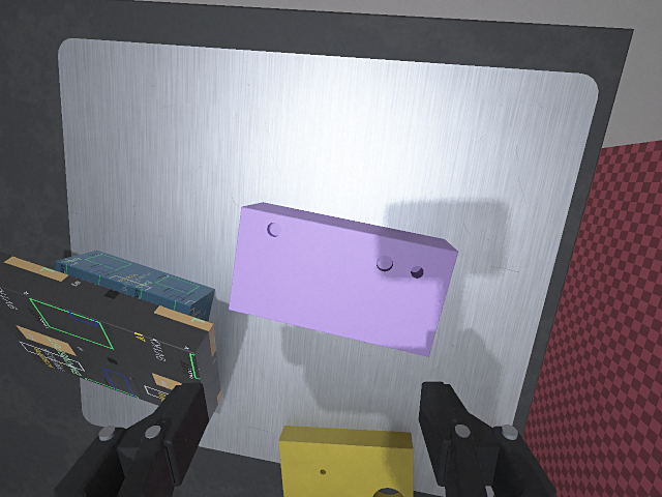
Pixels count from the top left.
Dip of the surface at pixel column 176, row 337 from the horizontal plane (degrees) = 61
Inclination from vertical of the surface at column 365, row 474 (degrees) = 90
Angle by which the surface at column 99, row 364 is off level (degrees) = 29
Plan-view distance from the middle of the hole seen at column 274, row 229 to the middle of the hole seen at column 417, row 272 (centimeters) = 9.8
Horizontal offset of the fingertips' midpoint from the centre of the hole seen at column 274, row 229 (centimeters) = 7.0
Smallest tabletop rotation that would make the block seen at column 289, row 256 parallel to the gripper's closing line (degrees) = 11
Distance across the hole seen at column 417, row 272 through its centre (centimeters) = 0.8
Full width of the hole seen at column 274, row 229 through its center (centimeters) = 1.0
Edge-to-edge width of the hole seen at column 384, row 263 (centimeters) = 1.1
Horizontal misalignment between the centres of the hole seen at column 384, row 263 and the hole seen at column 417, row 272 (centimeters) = 2.2
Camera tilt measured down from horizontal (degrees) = 76
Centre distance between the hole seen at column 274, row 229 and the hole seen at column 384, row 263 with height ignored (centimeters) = 7.7
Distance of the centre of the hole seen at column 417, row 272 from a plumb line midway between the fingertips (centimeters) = 5.8
